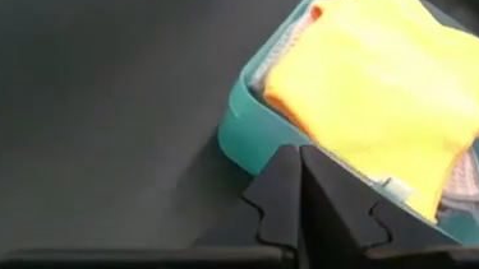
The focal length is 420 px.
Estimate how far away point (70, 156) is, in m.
0.242
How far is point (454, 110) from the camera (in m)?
0.290
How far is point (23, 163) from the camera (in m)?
0.228
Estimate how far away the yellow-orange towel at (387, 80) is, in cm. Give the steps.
Actual size ≈ 13.7 cm
Edges: (312, 26), (472, 142)
Apparent size = √((472 - 312)² + (142 - 26)²) = 198 px
Distance from the camera = focal length × actual size / apparent size = 420 × 13.7 / 198 = 29.1 cm
